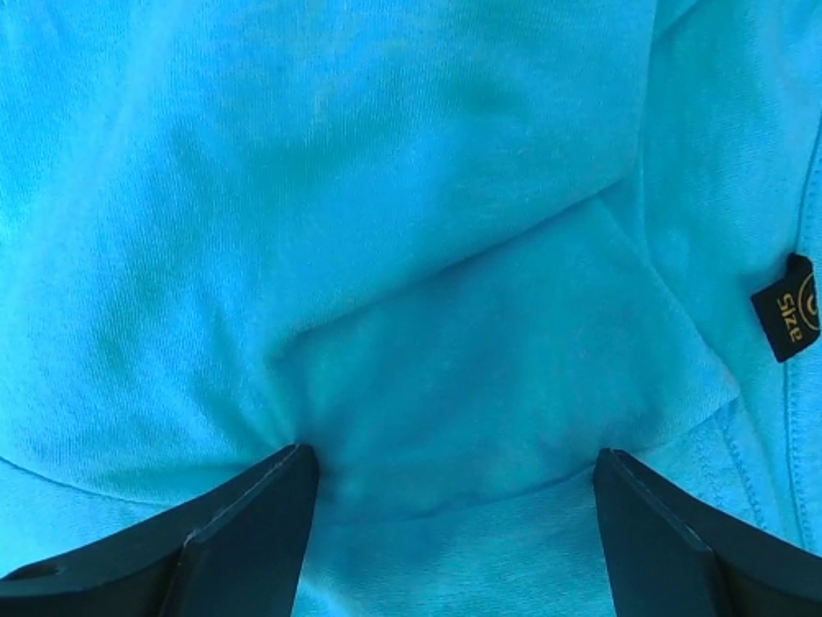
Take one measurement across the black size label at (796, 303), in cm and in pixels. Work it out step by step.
Real span ≈ 1.3 cm
Opposite edges: (760, 319), (816, 295)
Apparent span = √((816 - 760)² + (319 - 295)²) = 61 px
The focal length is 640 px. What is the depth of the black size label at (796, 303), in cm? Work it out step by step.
Depth = focal length × real span / apparent span = 640 × 1.3 / 61 = 13.6 cm
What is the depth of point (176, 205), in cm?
12.9
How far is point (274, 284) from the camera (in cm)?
13.3
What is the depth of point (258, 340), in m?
0.14
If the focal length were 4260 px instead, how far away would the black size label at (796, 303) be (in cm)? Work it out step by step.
Depth = focal length × real span / apparent span = 4260 × 1.3 / 61 = 90.8 cm
